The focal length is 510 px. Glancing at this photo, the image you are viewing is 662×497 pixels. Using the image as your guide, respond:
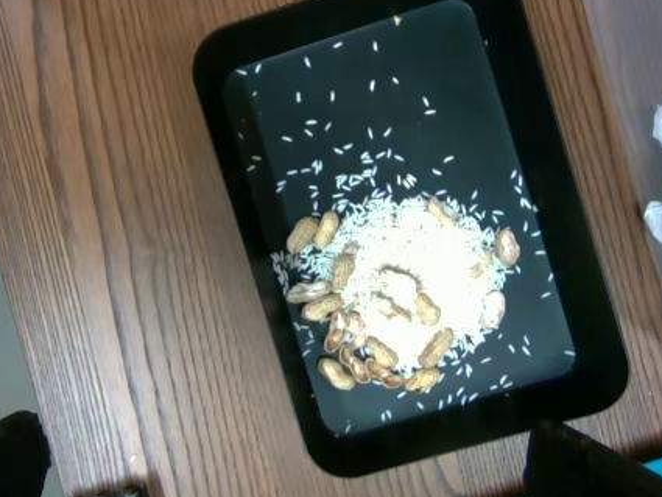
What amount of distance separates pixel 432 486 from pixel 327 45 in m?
0.292

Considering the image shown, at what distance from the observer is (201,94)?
1.007 feet

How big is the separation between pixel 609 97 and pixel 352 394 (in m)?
0.247

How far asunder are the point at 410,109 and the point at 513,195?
0.084 meters

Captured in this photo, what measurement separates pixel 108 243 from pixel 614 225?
32.6 centimetres

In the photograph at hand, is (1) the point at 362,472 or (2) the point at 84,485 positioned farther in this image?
(2) the point at 84,485

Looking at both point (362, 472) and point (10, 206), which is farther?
point (10, 206)

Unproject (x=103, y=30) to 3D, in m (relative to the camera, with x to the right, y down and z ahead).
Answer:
(-0.151, -0.144, 0.325)

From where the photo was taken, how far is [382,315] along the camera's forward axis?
1.042ft

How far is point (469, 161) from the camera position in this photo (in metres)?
0.328

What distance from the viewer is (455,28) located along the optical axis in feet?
1.078

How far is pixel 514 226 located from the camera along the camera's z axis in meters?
0.328

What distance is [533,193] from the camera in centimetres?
32.7

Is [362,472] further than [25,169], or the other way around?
[25,169]

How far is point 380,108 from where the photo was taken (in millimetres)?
327

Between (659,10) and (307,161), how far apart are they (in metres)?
0.195

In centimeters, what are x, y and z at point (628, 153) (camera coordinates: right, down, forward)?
(18.3, -5.9, 33.0)

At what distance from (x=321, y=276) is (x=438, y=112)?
12.7cm

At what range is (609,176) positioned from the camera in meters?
0.333

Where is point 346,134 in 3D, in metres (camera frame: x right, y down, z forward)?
(0.009, -0.072, 0.327)

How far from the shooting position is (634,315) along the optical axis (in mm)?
333
